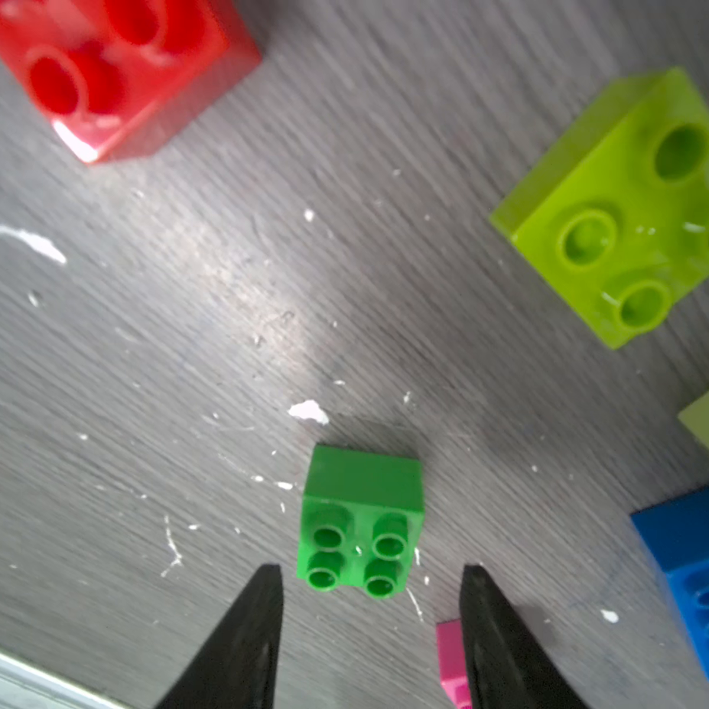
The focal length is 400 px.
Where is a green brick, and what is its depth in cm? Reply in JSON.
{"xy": [361, 510], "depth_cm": 10.2}
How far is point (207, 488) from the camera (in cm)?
12.7
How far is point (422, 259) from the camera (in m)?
0.09
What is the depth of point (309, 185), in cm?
8.5
